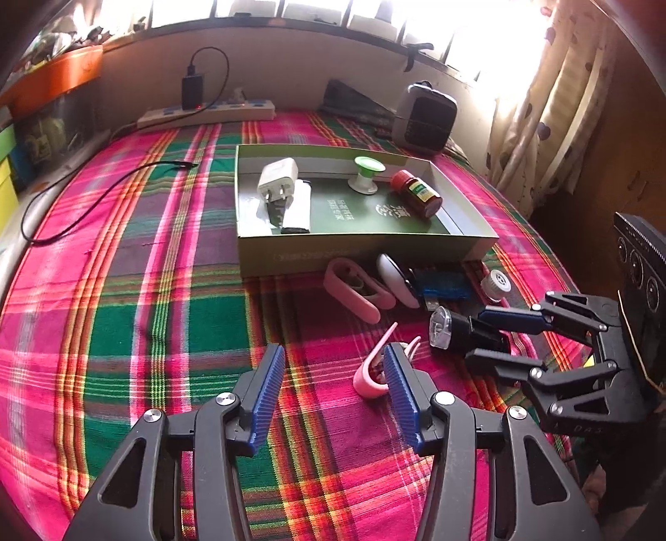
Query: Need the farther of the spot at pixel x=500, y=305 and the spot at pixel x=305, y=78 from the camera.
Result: the spot at pixel x=305, y=78
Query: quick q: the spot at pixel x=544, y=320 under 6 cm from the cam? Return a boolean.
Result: false
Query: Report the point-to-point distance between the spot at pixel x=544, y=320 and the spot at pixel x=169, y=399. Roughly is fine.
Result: 25 cm
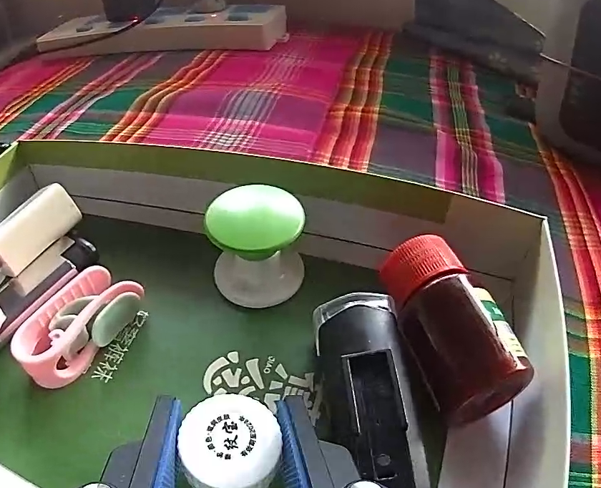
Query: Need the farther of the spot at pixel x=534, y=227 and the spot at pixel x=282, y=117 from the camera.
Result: the spot at pixel x=282, y=117
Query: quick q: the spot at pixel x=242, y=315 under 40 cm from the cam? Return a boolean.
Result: true
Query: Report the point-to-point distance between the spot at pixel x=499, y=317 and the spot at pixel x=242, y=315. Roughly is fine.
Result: 9 cm
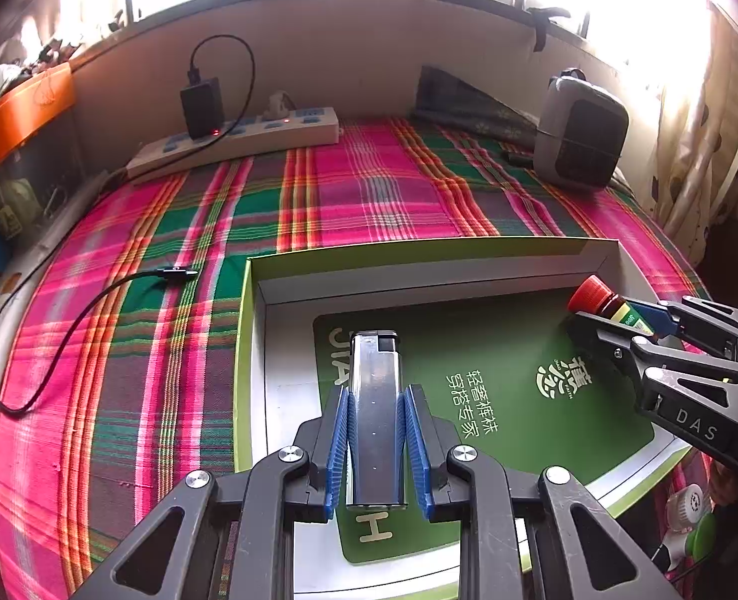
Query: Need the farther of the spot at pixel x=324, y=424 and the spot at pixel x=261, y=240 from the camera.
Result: the spot at pixel x=261, y=240
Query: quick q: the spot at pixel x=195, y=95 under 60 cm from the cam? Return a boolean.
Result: true
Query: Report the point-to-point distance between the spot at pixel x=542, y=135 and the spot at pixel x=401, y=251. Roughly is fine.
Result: 26 cm
